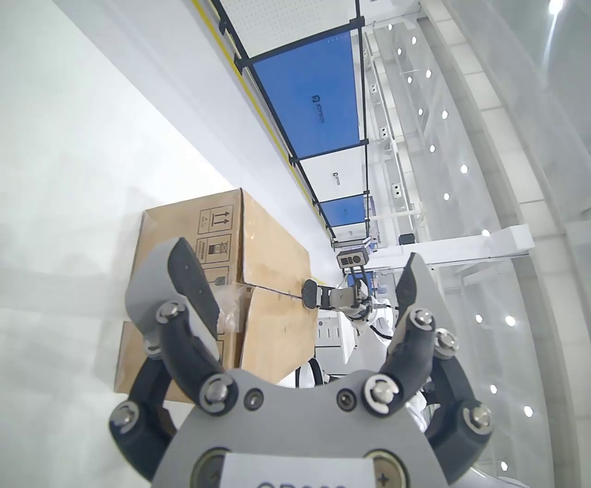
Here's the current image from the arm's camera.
Question: If you measured from the camera, would the spot at pixel (262, 106) or the spot at pixel (478, 208) be closer?
Answer: In the comparison between the spot at pixel (262, 106) and the spot at pixel (478, 208), the closer to the camera is the spot at pixel (262, 106).

Question: If you measured from the camera, would the spot at pixel (165, 103) or the spot at pixel (512, 431) be closer?
Answer: In the comparison between the spot at pixel (165, 103) and the spot at pixel (512, 431), the closer to the camera is the spot at pixel (165, 103).

Question: If you measured from the camera, would the spot at pixel (271, 173) or the spot at pixel (417, 169) be closer?
Answer: In the comparison between the spot at pixel (271, 173) and the spot at pixel (417, 169), the closer to the camera is the spot at pixel (271, 173).

Question: what depth is the spot at pixel (234, 88) at
In feet, please. No need to be exact.
Answer: The distance from the camera to the spot at pixel (234, 88) comes out to 6 feet.

